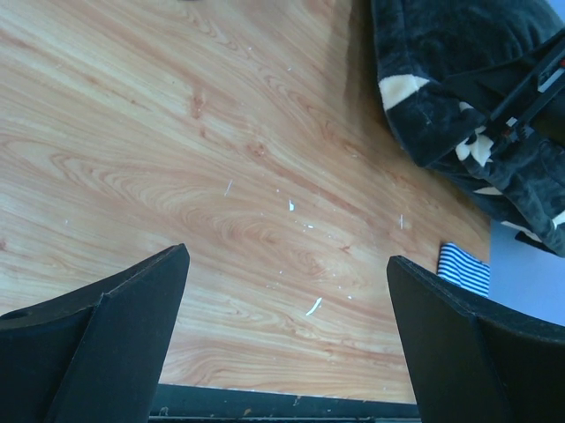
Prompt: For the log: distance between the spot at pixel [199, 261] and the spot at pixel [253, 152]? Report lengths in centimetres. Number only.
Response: 14.9

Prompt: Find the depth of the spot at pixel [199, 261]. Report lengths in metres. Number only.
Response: 0.366

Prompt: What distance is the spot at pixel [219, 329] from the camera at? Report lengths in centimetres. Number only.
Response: 37.2

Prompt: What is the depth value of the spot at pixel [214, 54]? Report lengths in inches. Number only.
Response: 15.9

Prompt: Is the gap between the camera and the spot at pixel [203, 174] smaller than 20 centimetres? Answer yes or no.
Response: No

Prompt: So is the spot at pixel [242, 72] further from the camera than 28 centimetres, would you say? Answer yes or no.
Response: Yes

